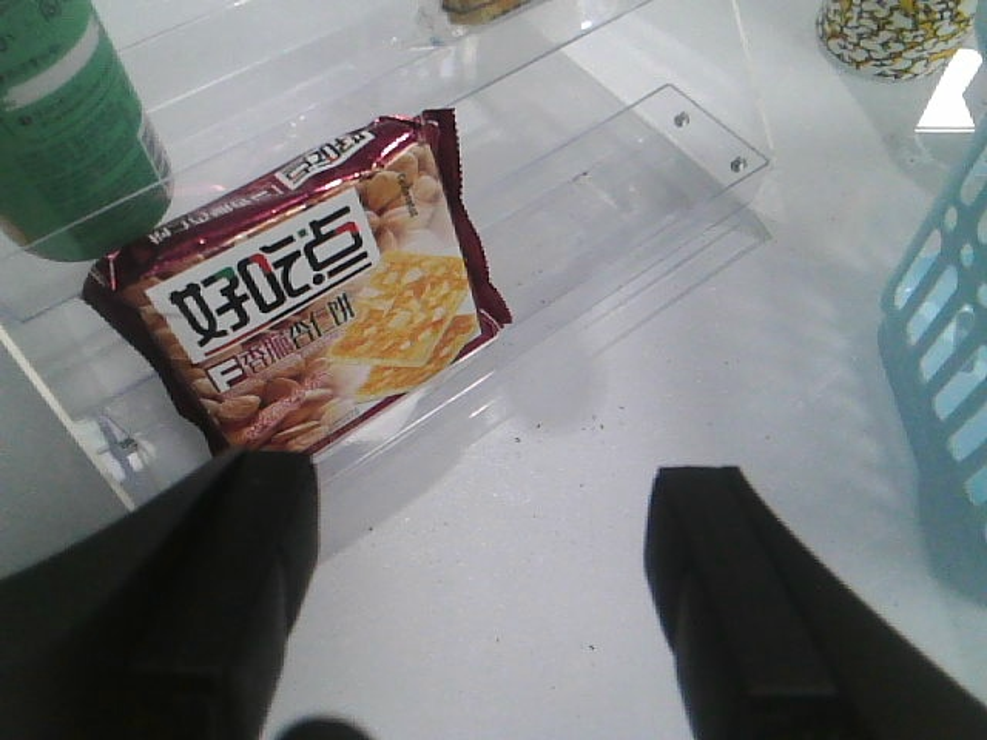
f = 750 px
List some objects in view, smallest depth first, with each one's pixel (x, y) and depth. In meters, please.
green can: [85, 171], 0.256 m
red snack packet: [290, 309], 0.283 m
teal plastic basket: [933, 329], 0.333 m
clear plastic tray: [600, 137], 0.464 m

